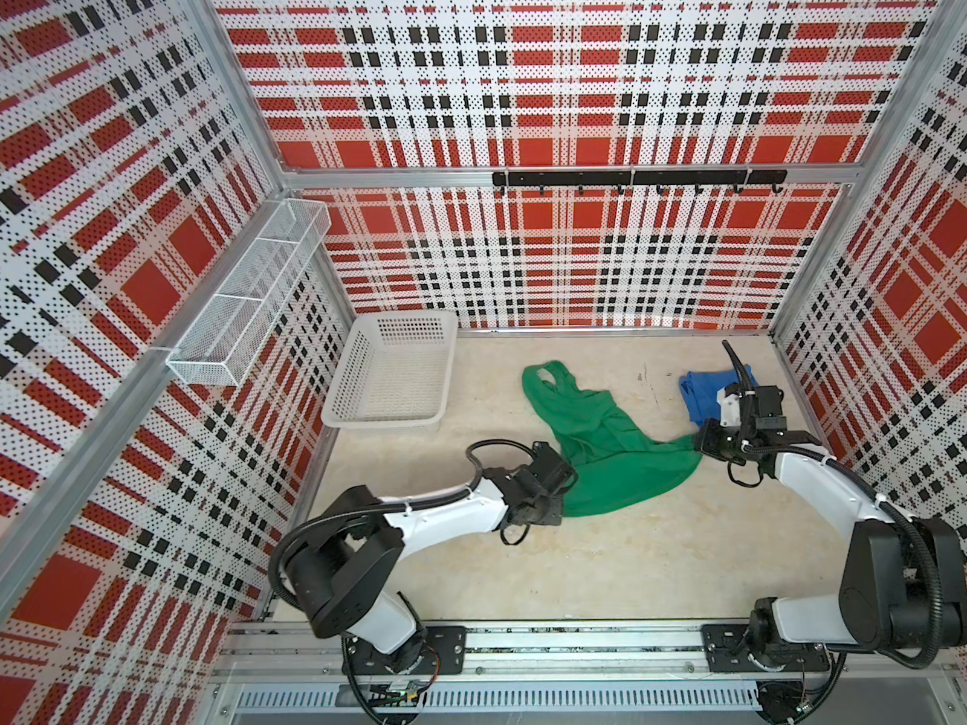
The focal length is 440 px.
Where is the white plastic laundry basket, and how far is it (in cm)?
(393, 370), 115.2 cm
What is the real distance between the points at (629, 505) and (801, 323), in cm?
70.2
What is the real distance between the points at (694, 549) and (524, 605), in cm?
34.3
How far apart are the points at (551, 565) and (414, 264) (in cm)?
77.5
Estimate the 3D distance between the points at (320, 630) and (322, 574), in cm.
5.0
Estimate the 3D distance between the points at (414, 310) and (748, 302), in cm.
92.0
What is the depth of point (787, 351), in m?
1.242
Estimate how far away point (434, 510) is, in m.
0.511
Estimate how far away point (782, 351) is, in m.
1.252
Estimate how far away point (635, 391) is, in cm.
111.2
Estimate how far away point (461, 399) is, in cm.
110.0
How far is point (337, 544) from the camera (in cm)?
48.1
